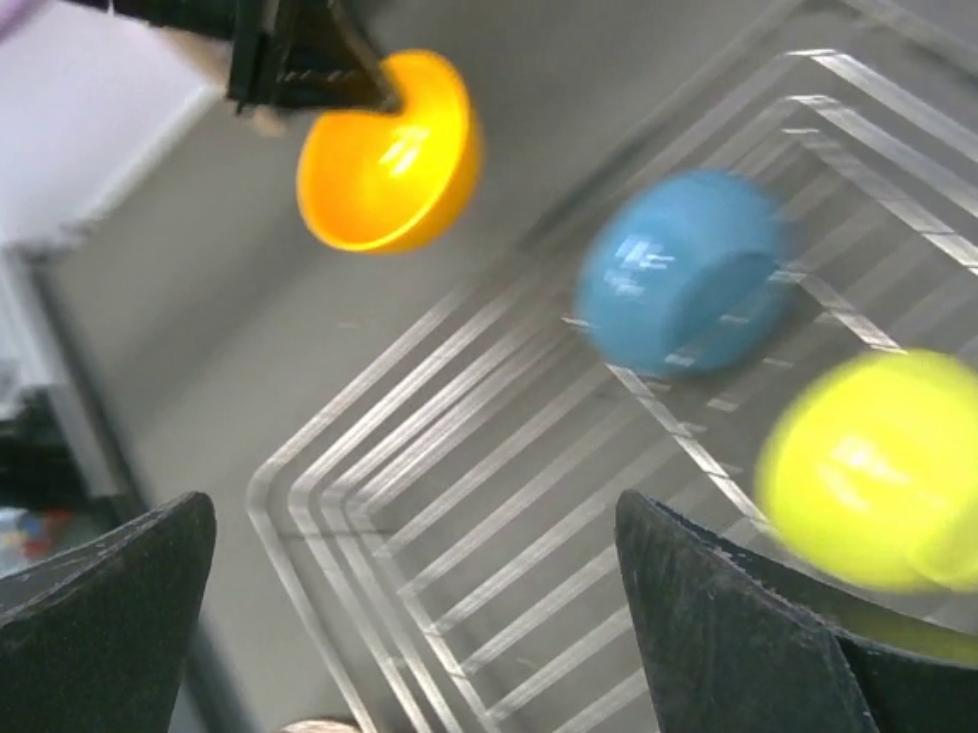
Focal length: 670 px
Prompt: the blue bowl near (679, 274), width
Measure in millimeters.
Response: 110 mm

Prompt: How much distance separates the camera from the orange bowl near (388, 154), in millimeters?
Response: Depth: 402 mm.

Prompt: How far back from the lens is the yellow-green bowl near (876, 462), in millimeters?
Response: Around 267 mm.

